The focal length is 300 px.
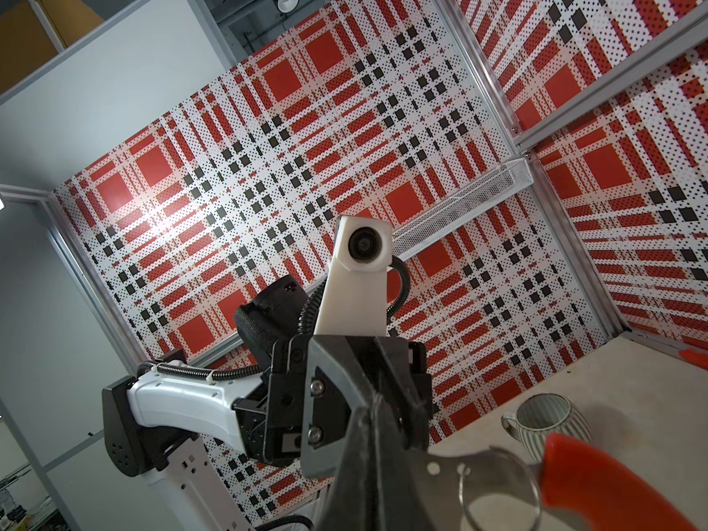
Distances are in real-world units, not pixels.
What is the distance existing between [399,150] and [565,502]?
2.240 ft

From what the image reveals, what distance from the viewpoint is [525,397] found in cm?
62.7

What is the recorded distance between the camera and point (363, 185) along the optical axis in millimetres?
704

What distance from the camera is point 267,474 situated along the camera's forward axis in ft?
2.511

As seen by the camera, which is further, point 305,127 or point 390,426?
point 305,127

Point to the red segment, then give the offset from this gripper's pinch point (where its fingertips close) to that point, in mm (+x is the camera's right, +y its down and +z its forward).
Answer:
(594, 482), offset (72, 16, -4)

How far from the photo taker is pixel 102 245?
0.765 meters

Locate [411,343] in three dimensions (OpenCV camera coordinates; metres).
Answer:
(0.042, 0.052, 0.209)

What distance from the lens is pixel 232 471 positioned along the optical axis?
30.37 inches

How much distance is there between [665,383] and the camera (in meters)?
0.464

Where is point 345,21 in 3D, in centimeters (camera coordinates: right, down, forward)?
(-1.8, -52.7, 67.7)

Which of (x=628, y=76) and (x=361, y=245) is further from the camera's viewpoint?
(x=628, y=76)

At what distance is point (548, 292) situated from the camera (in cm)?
68.9

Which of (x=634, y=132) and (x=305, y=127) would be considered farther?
(x=305, y=127)

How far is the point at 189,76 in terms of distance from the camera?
72.8cm

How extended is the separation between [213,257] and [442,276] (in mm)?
559

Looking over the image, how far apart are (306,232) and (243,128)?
27.5cm

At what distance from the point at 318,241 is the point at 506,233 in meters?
0.451
